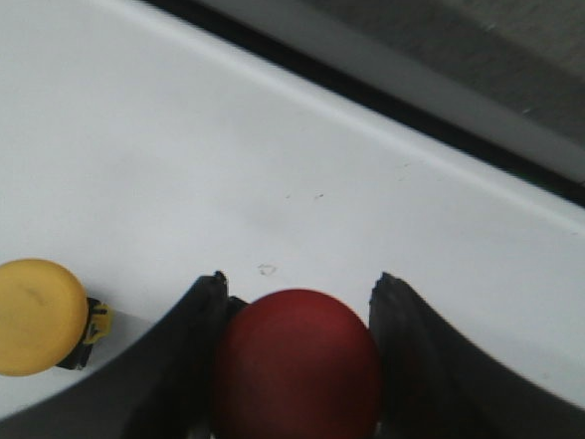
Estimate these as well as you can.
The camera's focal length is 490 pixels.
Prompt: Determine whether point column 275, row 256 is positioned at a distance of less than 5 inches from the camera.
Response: no

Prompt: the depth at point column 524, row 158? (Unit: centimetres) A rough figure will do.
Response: approx. 32 centimetres

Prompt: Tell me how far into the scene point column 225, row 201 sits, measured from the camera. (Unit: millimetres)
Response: approx. 266 millimetres

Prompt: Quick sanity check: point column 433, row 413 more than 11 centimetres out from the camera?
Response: no

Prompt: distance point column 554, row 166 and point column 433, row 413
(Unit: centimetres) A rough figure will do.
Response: approx. 28 centimetres

